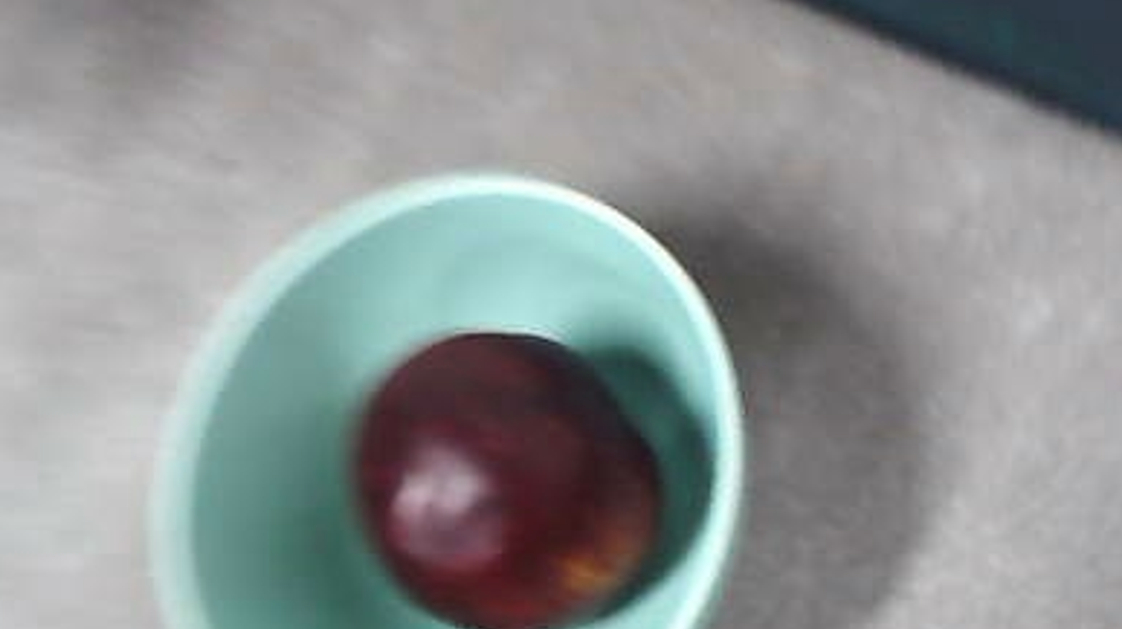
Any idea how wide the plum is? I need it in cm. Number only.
5.4
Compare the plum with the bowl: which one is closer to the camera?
plum
